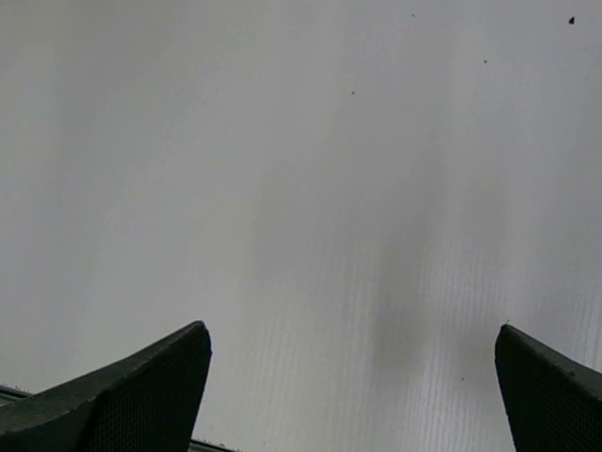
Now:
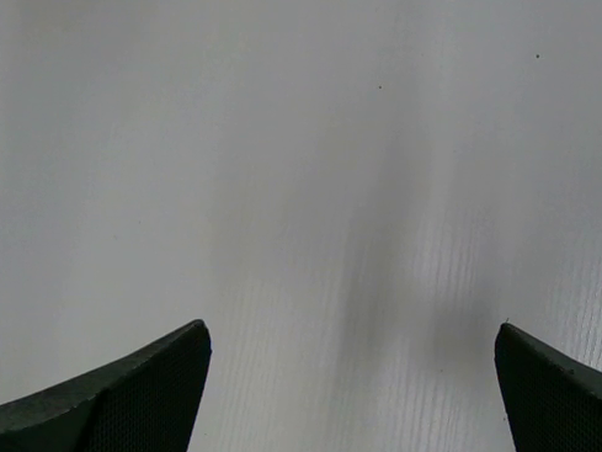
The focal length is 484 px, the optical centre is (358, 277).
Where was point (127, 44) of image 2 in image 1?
[137, 61]
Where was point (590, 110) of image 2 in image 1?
[530, 104]
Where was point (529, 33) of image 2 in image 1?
[477, 41]
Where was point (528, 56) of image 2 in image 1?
[477, 60]
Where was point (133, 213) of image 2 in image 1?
[140, 207]
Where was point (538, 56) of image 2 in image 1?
[486, 59]
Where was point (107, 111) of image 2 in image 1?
[119, 119]
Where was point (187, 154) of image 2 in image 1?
[187, 154]
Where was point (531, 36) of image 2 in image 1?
[478, 43]
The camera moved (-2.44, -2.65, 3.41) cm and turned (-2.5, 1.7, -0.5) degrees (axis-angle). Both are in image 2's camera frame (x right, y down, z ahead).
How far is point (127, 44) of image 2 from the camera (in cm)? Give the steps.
Same point in image 1: (137, 61)
Lens distortion: small
Without the rotation = (137, 61) rotated by (2.5, -1.7, 0.5) degrees = (117, 30)
Parallax in y = 30 − 44 = -14 px
Pixels from centre = 30 − 277 = -247 px
Depth = (focal length × move down − pixels from centre × move ahead) / parallax = (484 × (-2.65) − (-247) × 3.41) / (-14) = (-1282.6 − (-842.27)) / (-14) = -440.33 / (-14) = 31.5 cm
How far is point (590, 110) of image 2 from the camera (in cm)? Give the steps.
Same point in image 1: (530, 104)
Lens distortion: small
Without the rotation = (530, 104) rotated by (2.5, -1.7, 0.5) degrees = (518, 83)
Parallax in x = 518 − 590 = -72 px
Pixels from centre = 518 − 358 = 160 px
Depth = (focal length × move right − pixels from centre × move ahead) / parallax = (484 × (-2.44) − 160 × 3.41) / (-72) = (-1180.96 − 545.6) / (-72) = -1726.56 / (-72) = 24.0 cm
